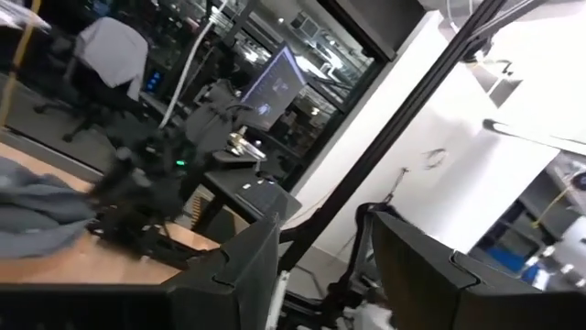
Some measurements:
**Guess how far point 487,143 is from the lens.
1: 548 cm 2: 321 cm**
2

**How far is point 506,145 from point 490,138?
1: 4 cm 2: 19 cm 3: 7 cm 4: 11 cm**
2

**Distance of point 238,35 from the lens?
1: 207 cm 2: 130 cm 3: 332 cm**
3

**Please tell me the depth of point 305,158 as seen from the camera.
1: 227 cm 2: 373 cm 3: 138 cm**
2

